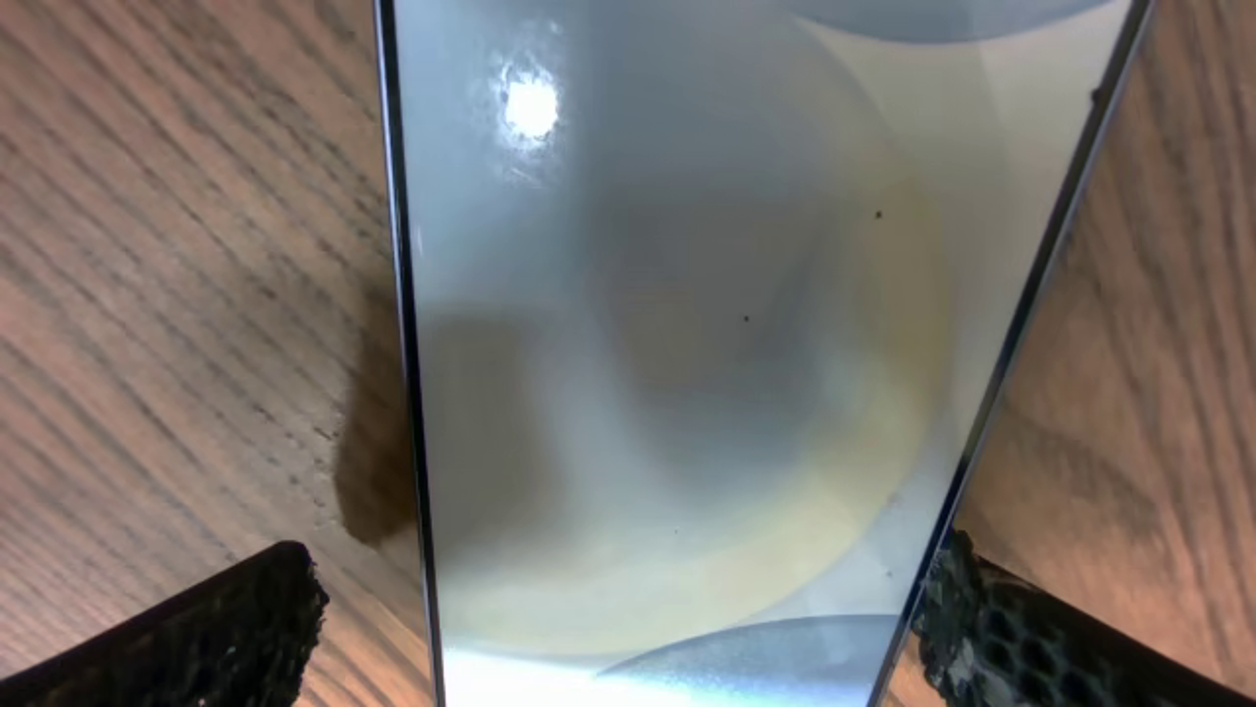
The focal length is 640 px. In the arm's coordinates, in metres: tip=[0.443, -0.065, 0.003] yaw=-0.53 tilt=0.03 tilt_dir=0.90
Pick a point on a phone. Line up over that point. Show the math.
Phone: at (628, 639)
Going straight down, the gripper lands at: (623, 542)
Gap right in the picture ~ 0.001 m
Gap up in the picture ~ -0.020 m
Picture right, in the arm's axes = (cos(yaw), sin(yaw)) = (cos(-0.53), sin(-0.53)) = (0.863, -0.506)
Picture up, in the arm's axes = (-sin(yaw), cos(yaw)) = (0.506, 0.863)
Move = gap right * picture right + gap up * picture up = 0.001 * (0.863, -0.506) + (-0.020) * (0.506, 0.863) = (-0.009, -0.018) m
Goal = tip + move = (0.443, -0.065) + (-0.009, -0.018) = (0.434, -0.083) m
Length of the move = sqrt((-0.009)**2 + (-0.018)**2) = 0.02012 m
Already lined up (within 0.02 m)? 0.02012 >= 0.02, so no
